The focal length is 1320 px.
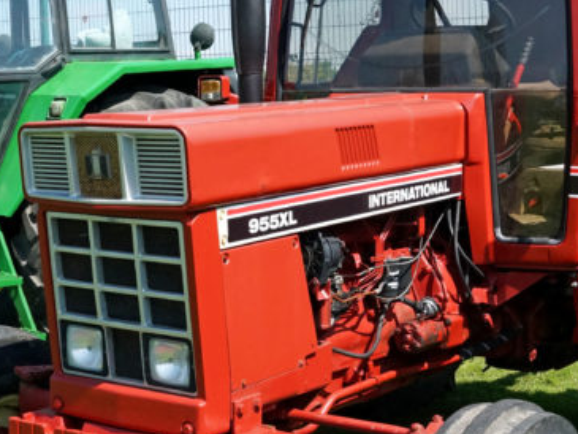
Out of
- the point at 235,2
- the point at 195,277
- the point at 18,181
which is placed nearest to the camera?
the point at 195,277

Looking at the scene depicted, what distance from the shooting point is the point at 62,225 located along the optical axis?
3.75 metres

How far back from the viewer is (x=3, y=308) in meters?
6.42

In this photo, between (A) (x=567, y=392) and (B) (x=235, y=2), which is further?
(A) (x=567, y=392)

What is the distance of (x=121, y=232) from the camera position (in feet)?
11.7

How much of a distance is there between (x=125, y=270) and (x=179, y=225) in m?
0.27

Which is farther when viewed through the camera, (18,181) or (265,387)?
(18,181)

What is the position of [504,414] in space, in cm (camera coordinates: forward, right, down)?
(339, 54, 50)

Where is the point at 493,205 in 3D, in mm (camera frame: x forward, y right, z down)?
(4297, 647, -37)

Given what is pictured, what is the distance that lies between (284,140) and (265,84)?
50.5 inches

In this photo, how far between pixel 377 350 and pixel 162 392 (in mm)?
789

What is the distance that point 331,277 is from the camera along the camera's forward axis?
381 centimetres

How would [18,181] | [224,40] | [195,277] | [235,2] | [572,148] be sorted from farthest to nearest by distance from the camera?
[224,40] > [18,181] > [235,2] > [572,148] > [195,277]

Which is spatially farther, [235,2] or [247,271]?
[235,2]

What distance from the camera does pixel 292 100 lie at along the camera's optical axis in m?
4.67

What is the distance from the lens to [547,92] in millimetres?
4251

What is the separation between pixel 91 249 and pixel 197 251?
0.41 m

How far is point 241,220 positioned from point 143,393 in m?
0.54

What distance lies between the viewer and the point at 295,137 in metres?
3.60

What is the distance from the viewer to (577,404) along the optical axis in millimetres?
6064

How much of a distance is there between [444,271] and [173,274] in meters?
1.11

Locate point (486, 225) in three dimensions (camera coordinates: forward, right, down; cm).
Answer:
(430, 63, 3)

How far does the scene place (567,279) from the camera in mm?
4511
